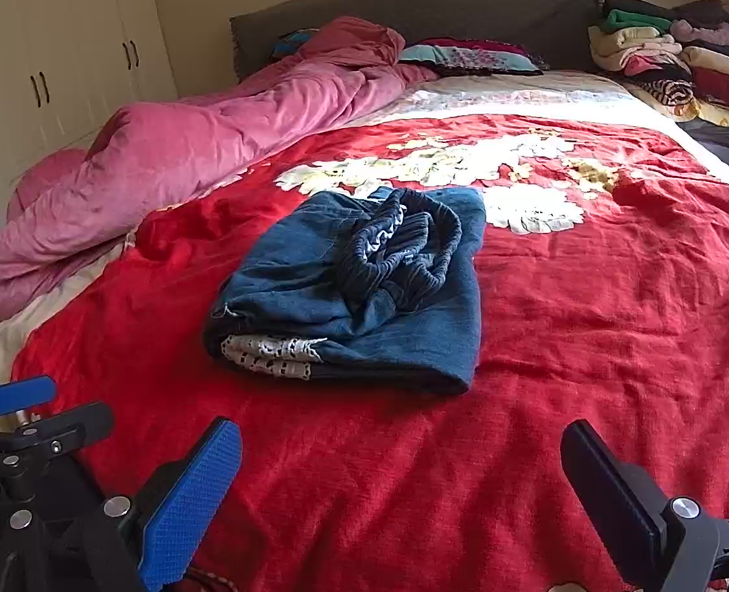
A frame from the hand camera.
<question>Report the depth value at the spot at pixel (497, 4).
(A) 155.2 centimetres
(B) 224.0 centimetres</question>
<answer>A</answer>
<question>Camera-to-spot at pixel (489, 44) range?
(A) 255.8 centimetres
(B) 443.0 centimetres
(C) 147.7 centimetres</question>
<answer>C</answer>
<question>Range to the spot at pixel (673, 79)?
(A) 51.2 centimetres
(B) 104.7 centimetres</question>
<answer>B</answer>
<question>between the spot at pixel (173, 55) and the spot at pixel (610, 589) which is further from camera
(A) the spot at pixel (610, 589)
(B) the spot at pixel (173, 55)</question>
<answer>B</answer>
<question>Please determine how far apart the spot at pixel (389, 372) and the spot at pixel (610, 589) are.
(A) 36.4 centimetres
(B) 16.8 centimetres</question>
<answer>B</answer>
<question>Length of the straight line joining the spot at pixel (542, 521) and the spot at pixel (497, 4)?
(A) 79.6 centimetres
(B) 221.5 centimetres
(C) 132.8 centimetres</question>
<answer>B</answer>
